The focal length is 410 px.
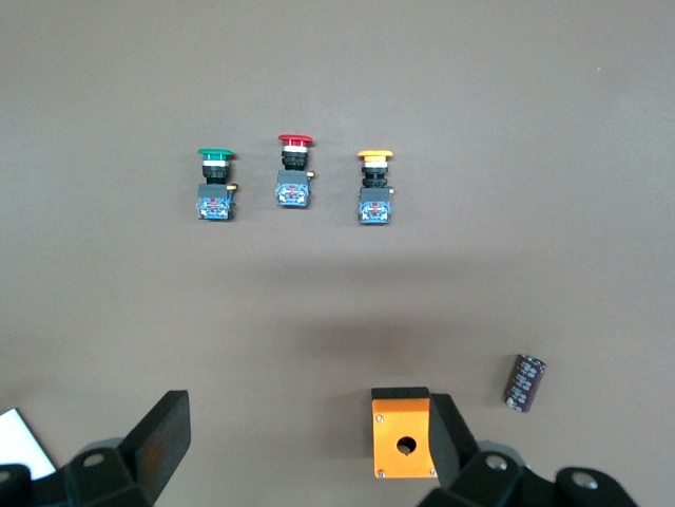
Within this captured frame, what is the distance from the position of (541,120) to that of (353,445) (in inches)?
17.67

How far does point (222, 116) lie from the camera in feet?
1.54

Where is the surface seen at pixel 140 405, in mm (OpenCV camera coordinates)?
(-256, 192, 520)

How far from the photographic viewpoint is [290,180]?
0.45m

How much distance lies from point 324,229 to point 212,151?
5.95 inches

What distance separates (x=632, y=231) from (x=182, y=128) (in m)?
0.54

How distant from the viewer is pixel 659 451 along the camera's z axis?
50.3 cm

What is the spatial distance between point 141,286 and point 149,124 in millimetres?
195

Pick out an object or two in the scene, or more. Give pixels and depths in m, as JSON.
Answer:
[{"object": "orange box", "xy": [402, 433], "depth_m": 0.445}]

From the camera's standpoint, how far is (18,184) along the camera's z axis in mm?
489

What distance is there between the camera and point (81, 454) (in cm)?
10.6

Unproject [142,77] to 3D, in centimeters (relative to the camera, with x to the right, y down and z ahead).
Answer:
(-22.8, -20.5, 46.7)

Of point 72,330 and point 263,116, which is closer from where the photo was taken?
point 263,116

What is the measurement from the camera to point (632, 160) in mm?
459

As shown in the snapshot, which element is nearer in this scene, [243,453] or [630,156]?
[630,156]

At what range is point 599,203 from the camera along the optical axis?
0.47m

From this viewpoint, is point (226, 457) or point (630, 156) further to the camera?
point (226, 457)

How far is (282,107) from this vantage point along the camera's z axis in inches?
18.35
